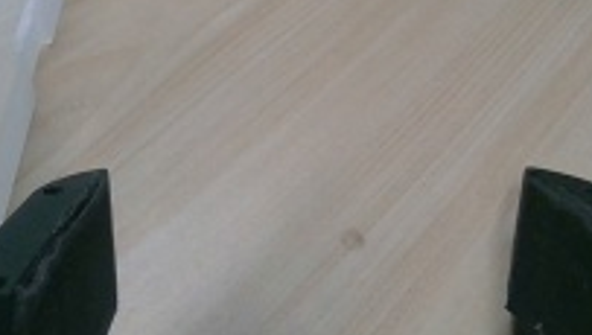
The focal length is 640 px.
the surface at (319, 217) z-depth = 171 mm.
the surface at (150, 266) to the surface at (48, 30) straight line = 85 mm.
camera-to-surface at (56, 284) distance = 74 mm.
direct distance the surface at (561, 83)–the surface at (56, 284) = 190 mm.
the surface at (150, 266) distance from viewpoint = 154 mm.
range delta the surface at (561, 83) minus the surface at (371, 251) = 49 mm.
